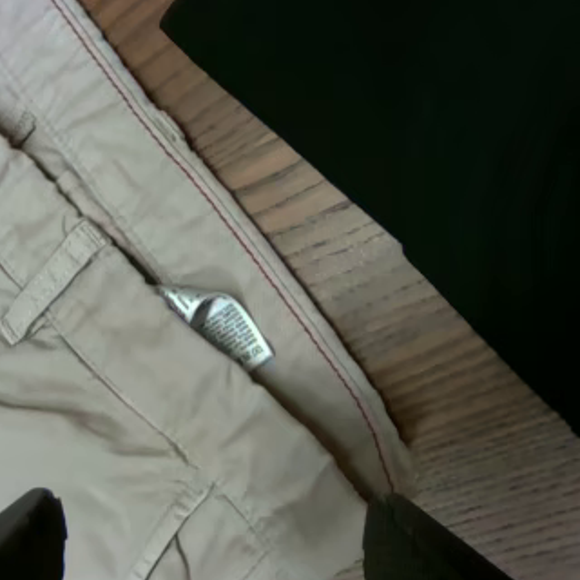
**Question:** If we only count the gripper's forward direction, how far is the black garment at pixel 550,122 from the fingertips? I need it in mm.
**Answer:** 86 millimeters

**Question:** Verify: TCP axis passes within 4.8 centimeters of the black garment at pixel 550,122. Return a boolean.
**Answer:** False

